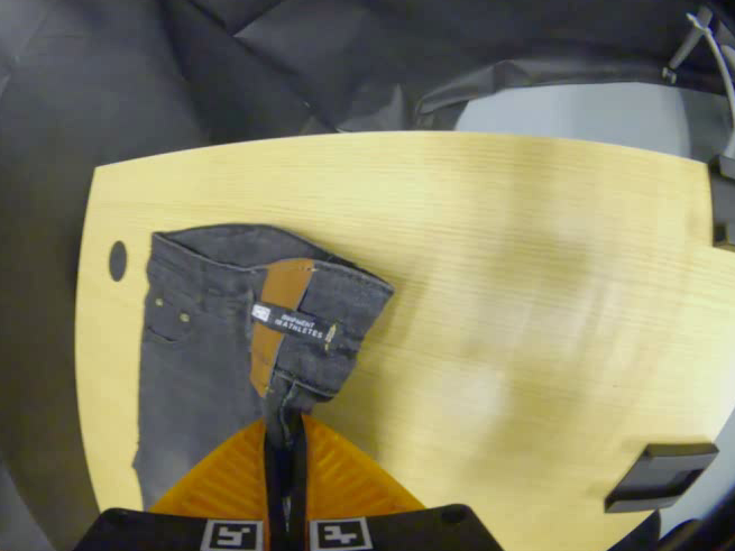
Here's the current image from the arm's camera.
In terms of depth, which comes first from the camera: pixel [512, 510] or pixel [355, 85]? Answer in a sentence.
Comparing pixel [512, 510] and pixel [355, 85], the smaller distance from the camera belongs to pixel [512, 510].
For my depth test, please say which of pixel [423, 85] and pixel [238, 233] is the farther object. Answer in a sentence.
Comparing pixel [238, 233] and pixel [423, 85], the more distant object is pixel [423, 85].
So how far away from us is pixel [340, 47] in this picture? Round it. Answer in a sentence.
In this image, the depth of pixel [340, 47] is roughly 0.46 m.
